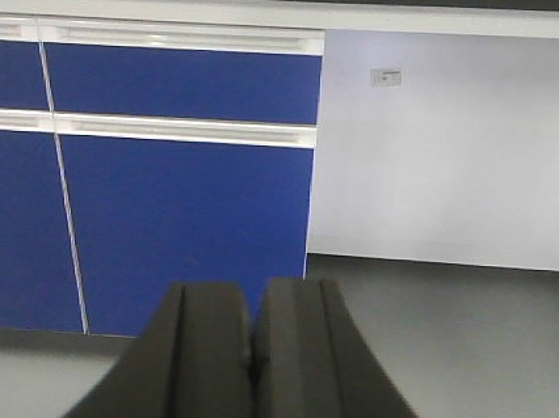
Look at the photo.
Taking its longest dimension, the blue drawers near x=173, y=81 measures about 0.379 metres.
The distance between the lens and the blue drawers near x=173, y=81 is 0.917 metres.
